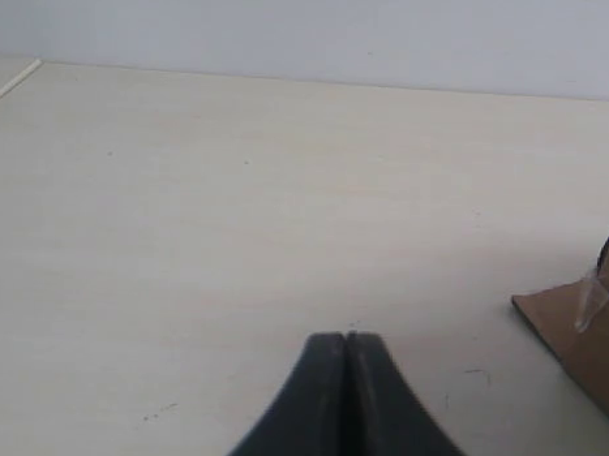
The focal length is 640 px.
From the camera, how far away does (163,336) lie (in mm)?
364

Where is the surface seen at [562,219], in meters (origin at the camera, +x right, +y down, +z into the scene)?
(0.189, -0.006, 0.461)

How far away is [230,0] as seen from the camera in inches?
24.17

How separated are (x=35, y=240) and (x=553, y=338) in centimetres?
32.8

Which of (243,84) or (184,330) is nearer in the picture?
(184,330)

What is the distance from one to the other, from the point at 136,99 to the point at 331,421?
570 mm

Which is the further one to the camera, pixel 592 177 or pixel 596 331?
pixel 592 177

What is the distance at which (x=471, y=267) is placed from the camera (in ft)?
1.357

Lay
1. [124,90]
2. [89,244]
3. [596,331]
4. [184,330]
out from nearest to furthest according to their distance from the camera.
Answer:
[596,331] < [184,330] < [89,244] < [124,90]

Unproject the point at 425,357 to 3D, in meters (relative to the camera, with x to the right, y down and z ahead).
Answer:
(0.067, 0.071, 0.351)

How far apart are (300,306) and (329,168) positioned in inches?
6.40

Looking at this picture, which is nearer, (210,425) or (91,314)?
(210,425)

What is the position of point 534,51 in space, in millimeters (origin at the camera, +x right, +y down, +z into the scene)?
(227, -175, 620)

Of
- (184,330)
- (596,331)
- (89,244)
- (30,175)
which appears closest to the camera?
(596,331)

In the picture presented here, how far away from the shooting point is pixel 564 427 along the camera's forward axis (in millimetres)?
314

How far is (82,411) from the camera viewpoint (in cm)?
32.5

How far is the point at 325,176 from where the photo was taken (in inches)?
19.87

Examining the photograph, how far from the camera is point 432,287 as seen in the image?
0.398 meters

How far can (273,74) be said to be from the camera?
660 millimetres

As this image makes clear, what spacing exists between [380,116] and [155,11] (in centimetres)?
24.1

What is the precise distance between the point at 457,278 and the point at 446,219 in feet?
0.217

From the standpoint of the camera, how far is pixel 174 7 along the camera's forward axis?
62.3 centimetres

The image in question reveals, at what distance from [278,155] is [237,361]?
0.735ft
